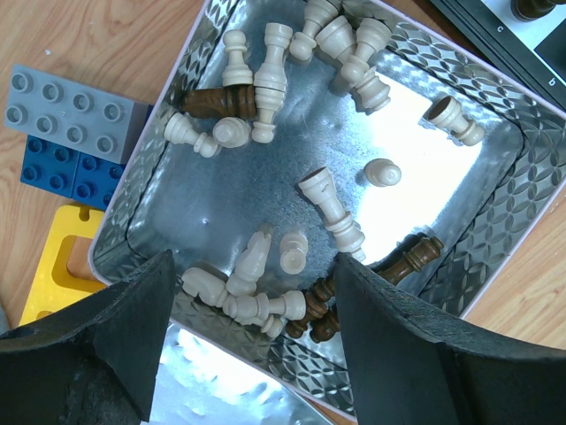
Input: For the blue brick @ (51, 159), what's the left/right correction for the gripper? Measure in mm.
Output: 114 mm left
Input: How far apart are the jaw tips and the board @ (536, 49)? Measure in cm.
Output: 16.4 cm
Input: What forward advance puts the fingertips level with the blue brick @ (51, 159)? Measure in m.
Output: 0.078 m
